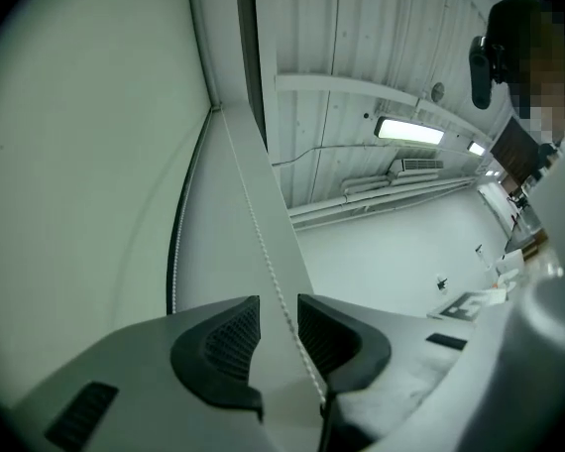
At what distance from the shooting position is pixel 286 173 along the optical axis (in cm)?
196.9

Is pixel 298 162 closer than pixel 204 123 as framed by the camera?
No

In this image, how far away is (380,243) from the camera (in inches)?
79.98

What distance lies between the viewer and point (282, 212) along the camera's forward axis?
303 mm

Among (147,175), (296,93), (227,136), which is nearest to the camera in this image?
(147,175)

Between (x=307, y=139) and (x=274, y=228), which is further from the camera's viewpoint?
(x=307, y=139)

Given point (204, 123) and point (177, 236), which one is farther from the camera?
point (204, 123)

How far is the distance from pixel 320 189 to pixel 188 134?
2226 millimetres

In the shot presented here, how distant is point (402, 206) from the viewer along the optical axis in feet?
7.391

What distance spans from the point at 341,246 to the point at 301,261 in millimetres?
2030

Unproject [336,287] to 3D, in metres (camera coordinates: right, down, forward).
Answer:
(0.707, 0.817, 1.823)

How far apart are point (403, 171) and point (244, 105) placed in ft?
8.268

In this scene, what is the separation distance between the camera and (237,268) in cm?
25.1

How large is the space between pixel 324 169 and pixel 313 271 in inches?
56.76

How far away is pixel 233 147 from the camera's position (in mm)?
463

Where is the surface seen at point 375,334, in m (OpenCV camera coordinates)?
(0.042, 0.050, 0.053)

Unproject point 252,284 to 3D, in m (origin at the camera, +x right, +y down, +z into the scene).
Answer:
(-0.050, 0.097, 0.234)

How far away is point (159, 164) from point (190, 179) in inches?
5.34

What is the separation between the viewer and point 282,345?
0.183m

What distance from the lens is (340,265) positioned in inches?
77.17

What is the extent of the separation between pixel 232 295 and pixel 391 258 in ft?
7.900

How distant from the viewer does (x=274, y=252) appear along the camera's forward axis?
26.0 centimetres

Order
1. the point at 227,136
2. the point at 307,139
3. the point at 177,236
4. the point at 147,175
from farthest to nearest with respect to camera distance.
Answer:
1. the point at 307,139
2. the point at 227,136
3. the point at 177,236
4. the point at 147,175
